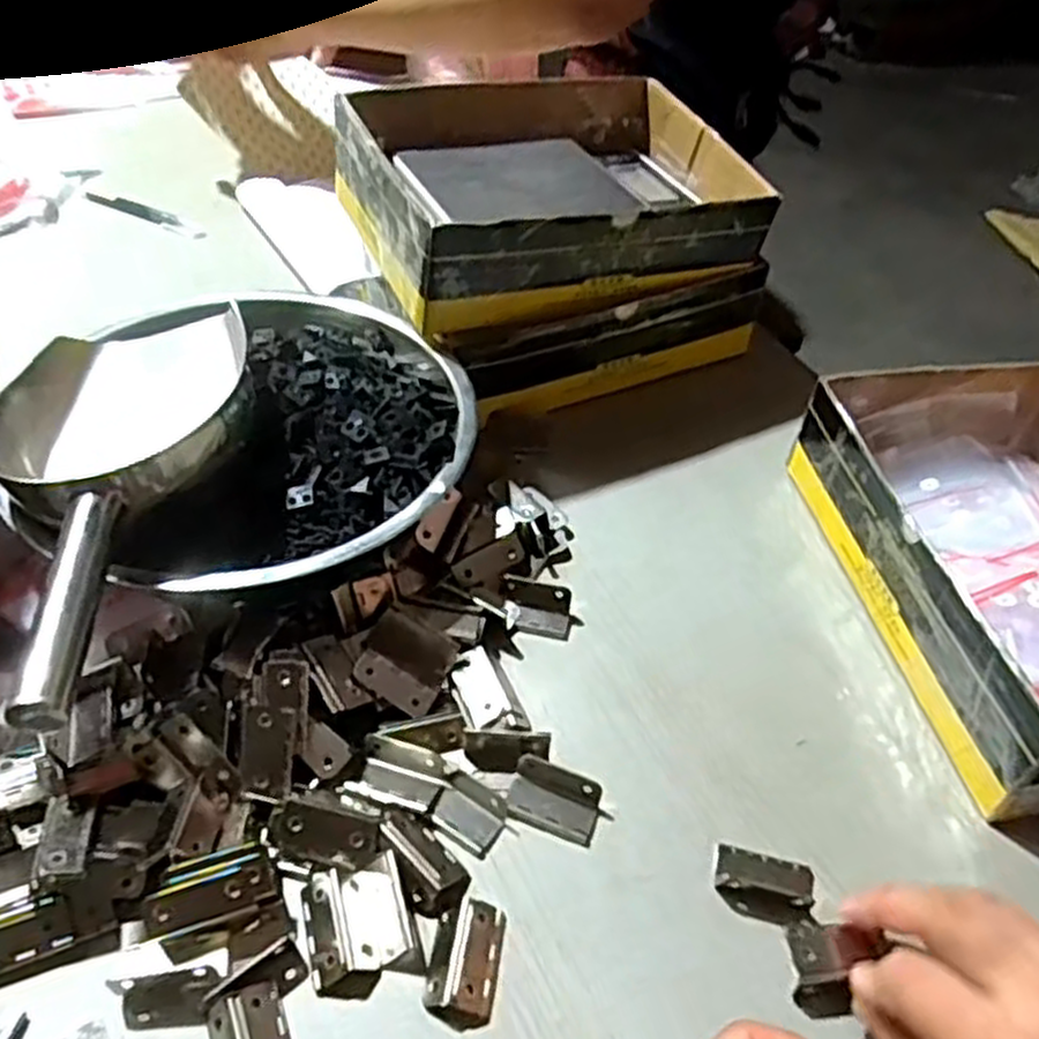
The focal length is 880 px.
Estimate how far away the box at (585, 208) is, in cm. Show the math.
Edge pixels: (363, 244), (765, 177)
True span ≈ 27.8 cm
Span in pixels = √((765 - 363)² + (244 - 177)²) = 408 px
Depth = focal length × true span / span in pixels = 880 × 27.8 / 408 = 60.0 cm
